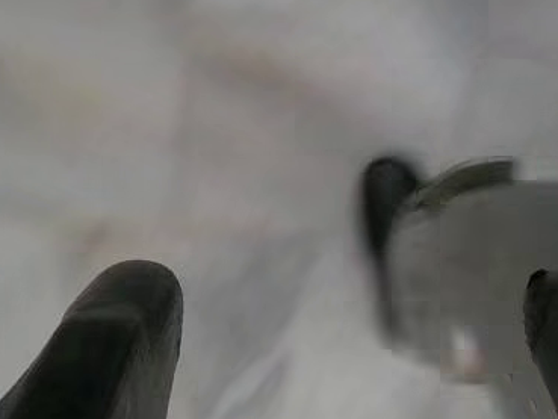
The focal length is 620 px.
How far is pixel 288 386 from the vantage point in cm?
59.5

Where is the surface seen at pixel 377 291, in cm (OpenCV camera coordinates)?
(9.4, 7.8, 57.9)

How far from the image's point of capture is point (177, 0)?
548mm

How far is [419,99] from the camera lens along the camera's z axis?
21.62 inches

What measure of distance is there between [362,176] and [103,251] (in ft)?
0.833

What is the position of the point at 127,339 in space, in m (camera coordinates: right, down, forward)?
(-0.017, 0.015, 0.071)

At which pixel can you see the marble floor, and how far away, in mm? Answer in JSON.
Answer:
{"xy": [266, 47], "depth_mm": 550}

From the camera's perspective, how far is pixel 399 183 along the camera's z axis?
1.812 feet

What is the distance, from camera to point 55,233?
0.586 metres

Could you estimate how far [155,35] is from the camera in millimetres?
554

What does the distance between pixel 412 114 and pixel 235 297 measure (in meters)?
0.237

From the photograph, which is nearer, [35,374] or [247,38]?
[35,374]

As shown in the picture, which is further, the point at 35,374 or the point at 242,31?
the point at 242,31

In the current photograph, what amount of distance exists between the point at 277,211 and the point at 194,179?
0.270ft

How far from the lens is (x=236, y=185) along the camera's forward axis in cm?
57.1

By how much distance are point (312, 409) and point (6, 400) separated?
22.26 inches

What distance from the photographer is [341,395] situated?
0.593 metres
